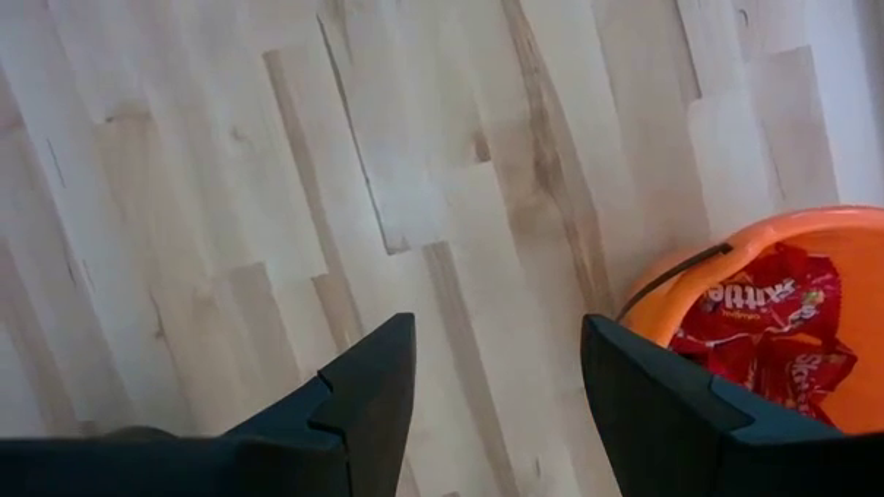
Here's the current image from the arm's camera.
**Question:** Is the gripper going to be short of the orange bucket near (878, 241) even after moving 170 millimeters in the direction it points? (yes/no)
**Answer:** no

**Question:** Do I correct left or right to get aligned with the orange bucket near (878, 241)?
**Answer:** right

